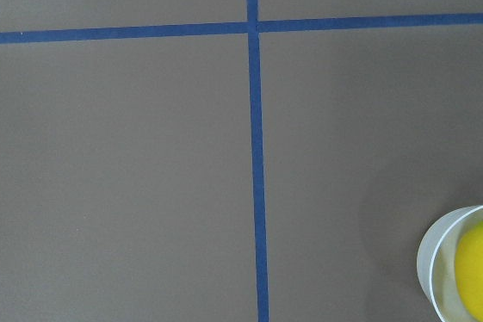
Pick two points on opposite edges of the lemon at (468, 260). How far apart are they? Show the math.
True size ≈ 6.5 cm
Edges: (468, 231), (468, 312)
Apparent size = 312 - 231 = 81 px
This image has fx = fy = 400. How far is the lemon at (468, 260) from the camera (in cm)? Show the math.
Depth = focal length × true size / apparent size = 400 × 6.5 / 81 = 32.1 cm
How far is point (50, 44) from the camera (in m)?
0.36
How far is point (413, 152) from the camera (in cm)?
35.4
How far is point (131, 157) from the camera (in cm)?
35.9
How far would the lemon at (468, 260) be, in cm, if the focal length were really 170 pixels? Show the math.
Depth = focal length × true size / apparent size = 170 × 6.5 / 81 = 13.6 cm
